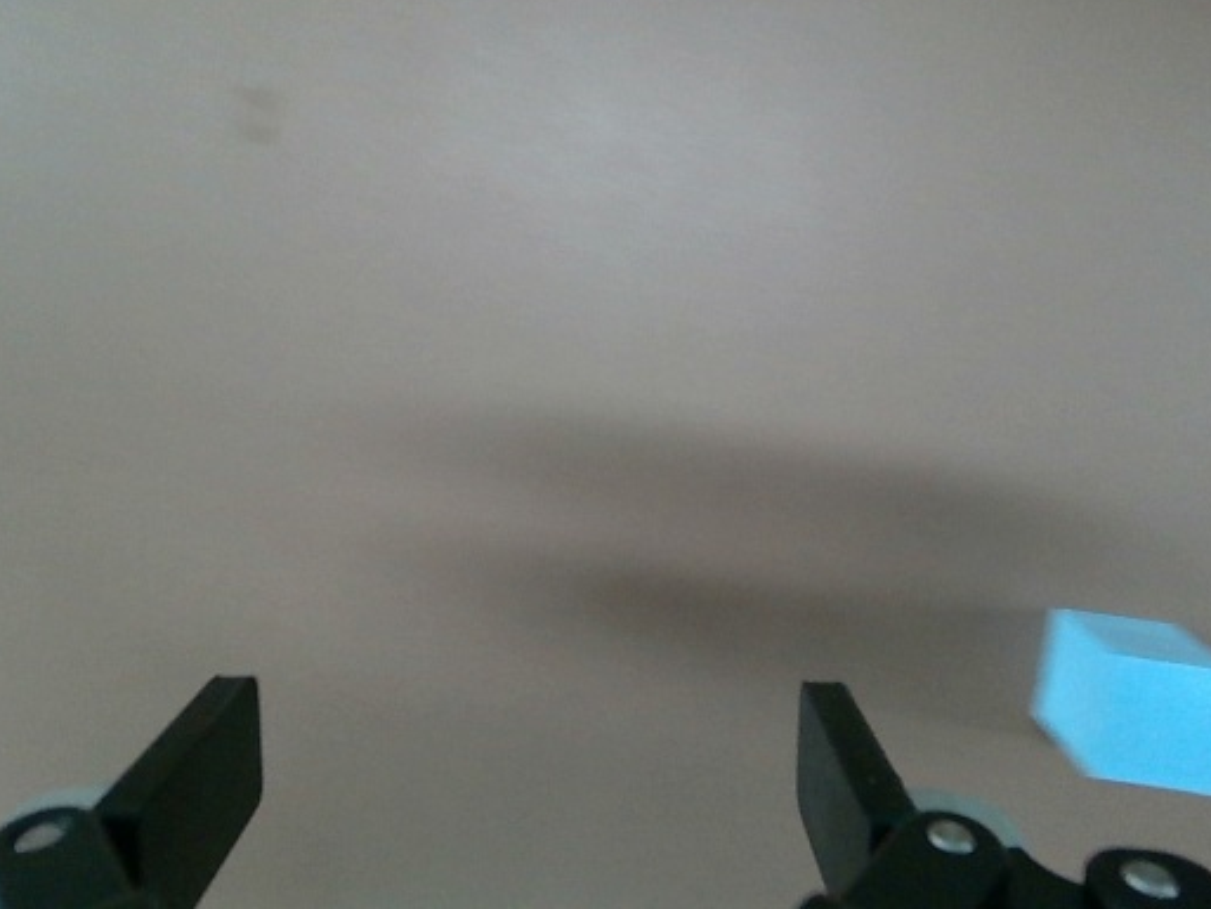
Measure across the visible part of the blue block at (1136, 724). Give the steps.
Real size ≈ 8.1 cm
Endpoints: (1127, 781), (1154, 621)
Size in pixels = sqrt((1154 - 1127)^2 + (781 - 621)^2) = 162 px
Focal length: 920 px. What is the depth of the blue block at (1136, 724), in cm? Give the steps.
Distance = focal length * real size / size in pixels = 920 * 8.1 / 162 = 46.0 cm
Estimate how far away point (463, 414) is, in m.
0.487
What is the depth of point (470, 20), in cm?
45.9
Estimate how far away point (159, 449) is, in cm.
50.2
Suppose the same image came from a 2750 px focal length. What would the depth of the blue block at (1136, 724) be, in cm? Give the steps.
Distance = focal length * real size / size in pixels = 2750 * 8.1 / 162 = 137.5 cm
